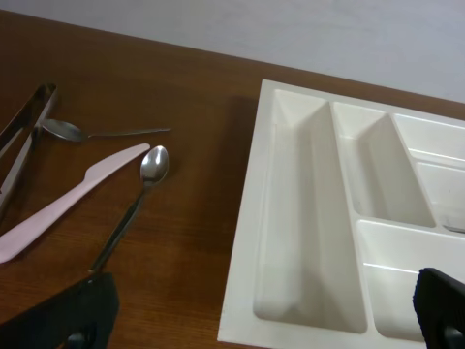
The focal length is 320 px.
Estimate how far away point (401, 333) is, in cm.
24.3
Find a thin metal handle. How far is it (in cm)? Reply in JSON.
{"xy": [119, 231], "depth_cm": 26.4}
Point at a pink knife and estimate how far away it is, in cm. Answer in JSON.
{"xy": [16, 238], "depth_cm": 23.4}
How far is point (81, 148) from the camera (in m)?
0.33
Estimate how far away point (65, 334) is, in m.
0.07
